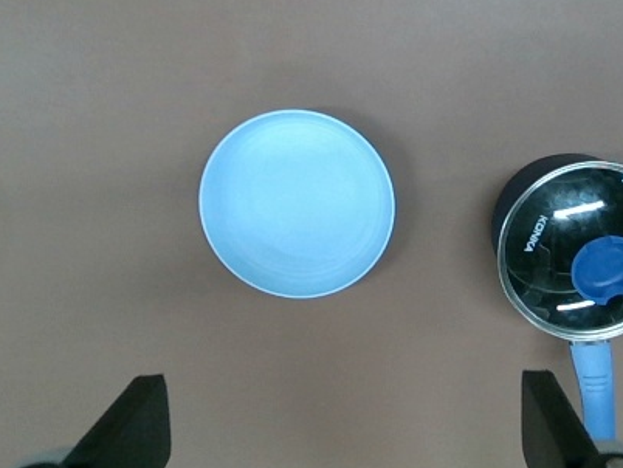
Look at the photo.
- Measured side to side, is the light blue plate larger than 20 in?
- no
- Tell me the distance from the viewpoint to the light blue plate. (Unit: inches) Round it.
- 25 in
